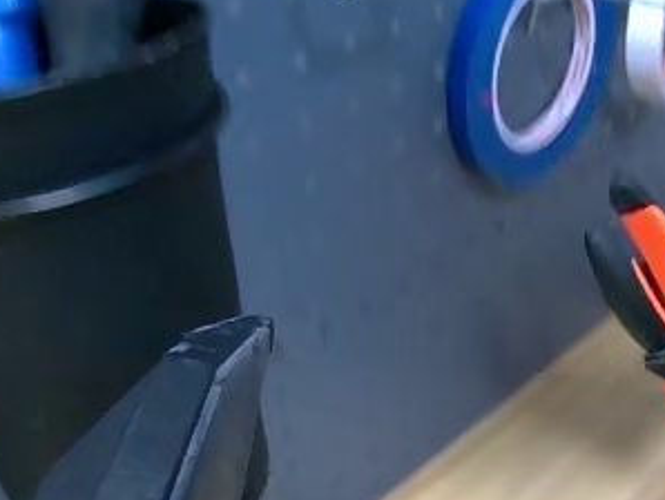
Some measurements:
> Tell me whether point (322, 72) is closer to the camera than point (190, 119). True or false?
false
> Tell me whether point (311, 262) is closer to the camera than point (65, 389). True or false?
false
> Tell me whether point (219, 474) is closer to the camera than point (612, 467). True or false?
true
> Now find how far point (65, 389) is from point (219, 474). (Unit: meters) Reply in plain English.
Taking depth into account, point (219, 474) and point (65, 389) are 0.088 m apart.
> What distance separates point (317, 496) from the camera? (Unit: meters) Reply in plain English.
From where the picture was taken, point (317, 496) is about 0.393 m away.
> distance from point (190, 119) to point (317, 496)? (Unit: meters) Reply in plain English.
Point (190, 119) and point (317, 496) are 0.250 m apart.
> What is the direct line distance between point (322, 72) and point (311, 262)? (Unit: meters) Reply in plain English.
The actual distance between point (322, 72) and point (311, 262) is close to 0.072 m.
